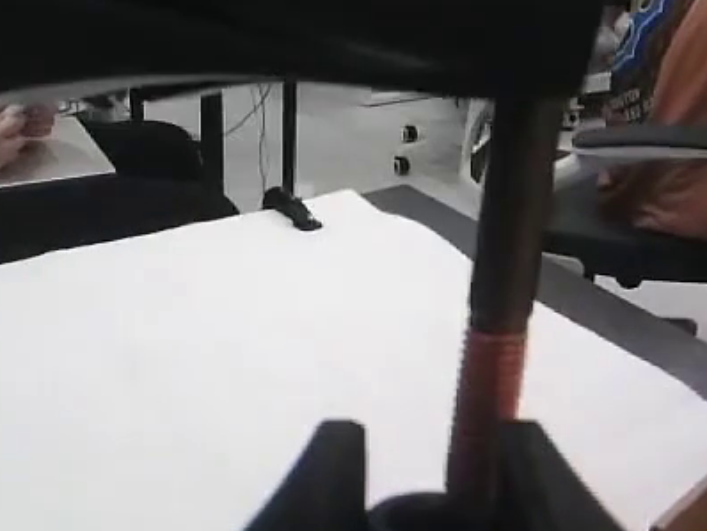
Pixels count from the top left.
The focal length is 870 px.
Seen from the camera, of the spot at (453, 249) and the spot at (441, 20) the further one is the spot at (453, 249).
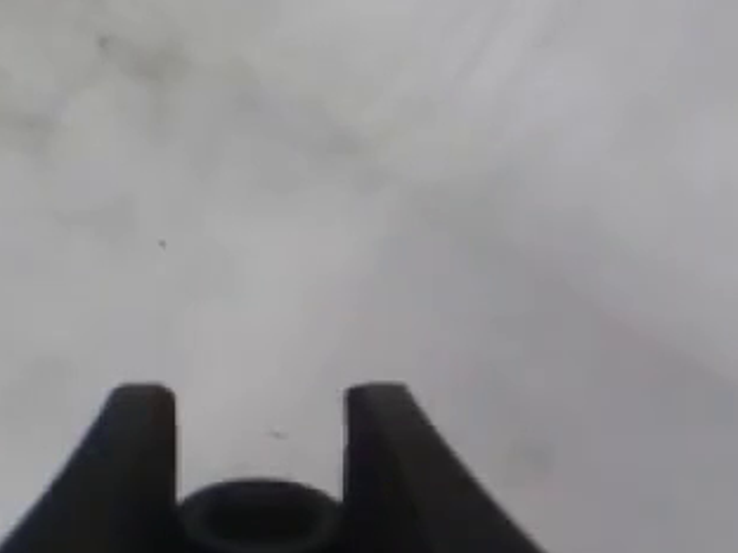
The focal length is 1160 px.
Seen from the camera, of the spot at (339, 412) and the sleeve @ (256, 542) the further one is the spot at (339, 412).
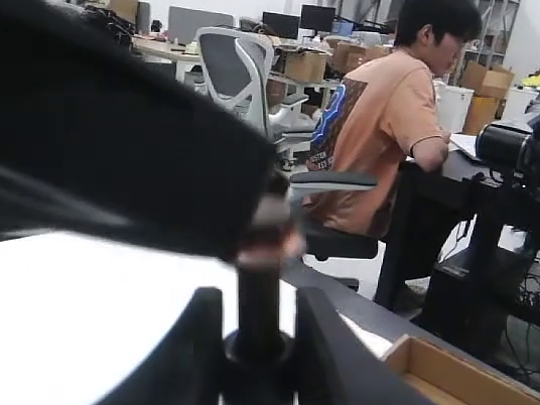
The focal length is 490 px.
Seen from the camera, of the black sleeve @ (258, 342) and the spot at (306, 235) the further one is the spot at (306, 235).
